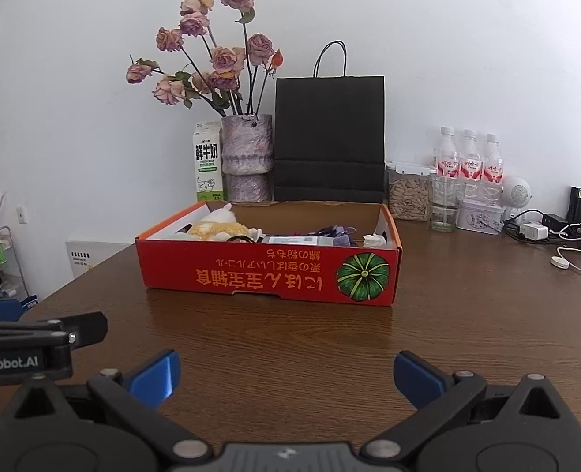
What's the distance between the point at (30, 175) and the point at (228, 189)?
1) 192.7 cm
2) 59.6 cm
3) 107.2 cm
3) 107.2 cm
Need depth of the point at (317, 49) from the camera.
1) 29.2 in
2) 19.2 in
1) 29.2 in
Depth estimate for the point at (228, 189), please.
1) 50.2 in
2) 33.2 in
2) 33.2 in
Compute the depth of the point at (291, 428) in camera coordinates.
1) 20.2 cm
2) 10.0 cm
1) 20.2 cm
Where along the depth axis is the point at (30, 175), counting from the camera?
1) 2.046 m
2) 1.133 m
2) 1.133 m
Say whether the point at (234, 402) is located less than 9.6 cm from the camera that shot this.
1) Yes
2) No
2) No
